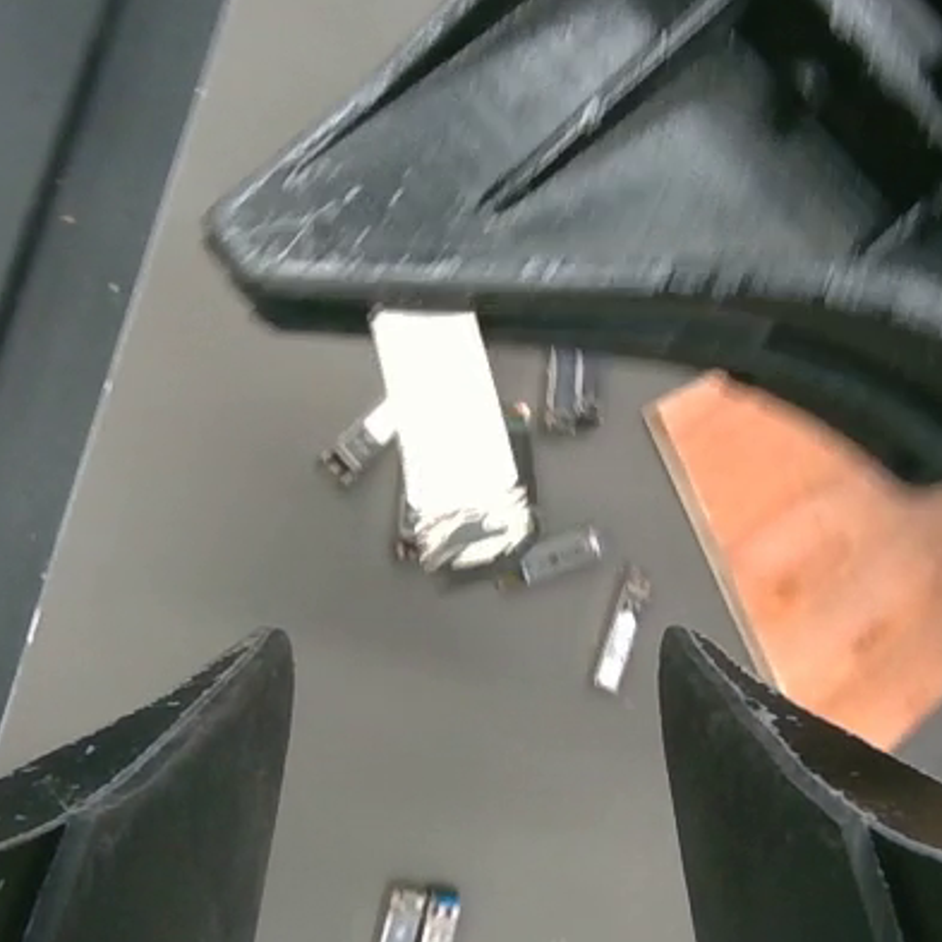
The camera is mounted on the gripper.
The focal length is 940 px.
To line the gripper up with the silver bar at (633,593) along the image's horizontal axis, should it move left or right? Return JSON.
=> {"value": "right"}
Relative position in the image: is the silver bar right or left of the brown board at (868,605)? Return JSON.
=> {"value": "left"}
